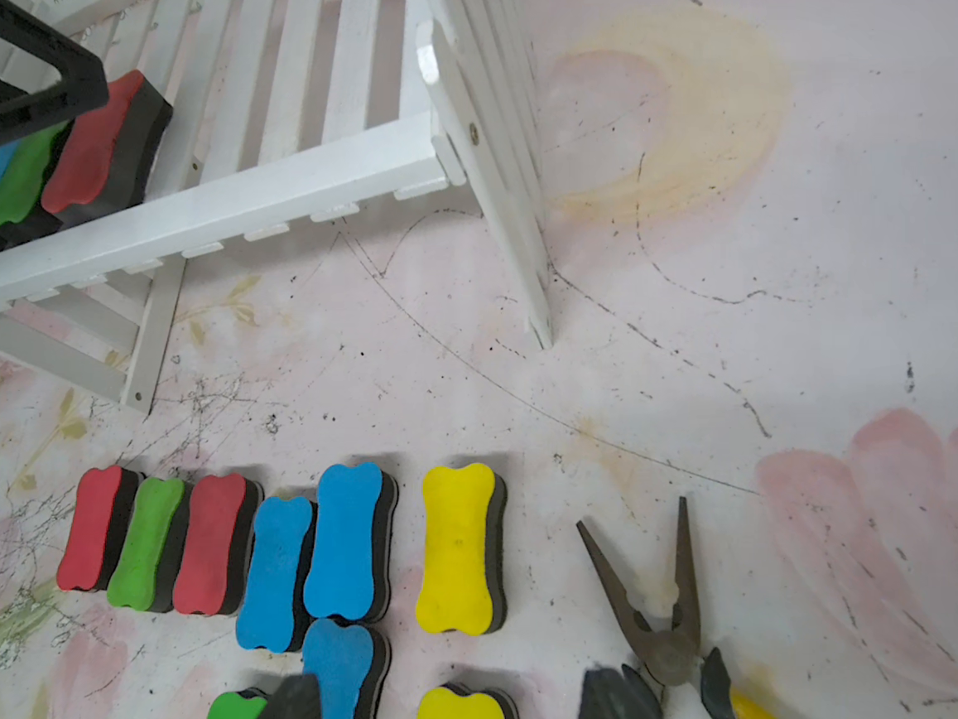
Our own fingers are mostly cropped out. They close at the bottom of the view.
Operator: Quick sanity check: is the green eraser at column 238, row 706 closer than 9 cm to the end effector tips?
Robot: no
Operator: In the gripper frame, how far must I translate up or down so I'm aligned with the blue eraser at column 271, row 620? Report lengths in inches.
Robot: 5.3 in down
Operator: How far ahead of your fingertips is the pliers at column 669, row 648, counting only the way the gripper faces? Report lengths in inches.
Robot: 3.5 in
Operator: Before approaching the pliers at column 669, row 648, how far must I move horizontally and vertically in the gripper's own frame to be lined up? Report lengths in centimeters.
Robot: 8.7 cm right; 9.5 cm down
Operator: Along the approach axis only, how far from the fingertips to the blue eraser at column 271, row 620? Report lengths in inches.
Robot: 5.4 in
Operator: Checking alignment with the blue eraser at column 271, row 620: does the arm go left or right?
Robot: left
